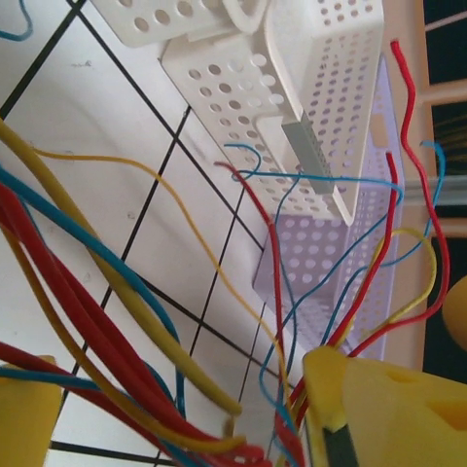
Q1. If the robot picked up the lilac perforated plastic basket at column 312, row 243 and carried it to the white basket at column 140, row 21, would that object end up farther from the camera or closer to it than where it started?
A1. closer

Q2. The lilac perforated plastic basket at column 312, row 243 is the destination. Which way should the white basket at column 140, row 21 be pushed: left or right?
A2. right

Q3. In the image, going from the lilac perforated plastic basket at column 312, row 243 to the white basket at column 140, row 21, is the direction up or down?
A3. up

